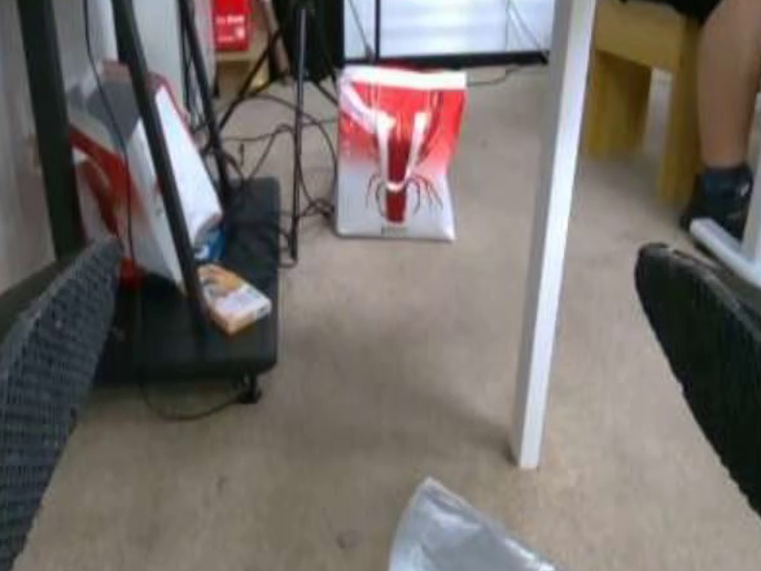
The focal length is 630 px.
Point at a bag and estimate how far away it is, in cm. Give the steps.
Position in the image: (398, 114)
Edges: (339, 150), (452, 155)
Span in the image = √((452 - 339)² + (155 - 150)²) = 113 px
Physical span ≈ 27.5 cm
Distance = focal length · physical span / span in the image = 630 · 27.5 / 113 = 153.3 cm
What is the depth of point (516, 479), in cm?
95.0
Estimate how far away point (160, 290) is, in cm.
123.6
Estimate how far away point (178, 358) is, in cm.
107.7
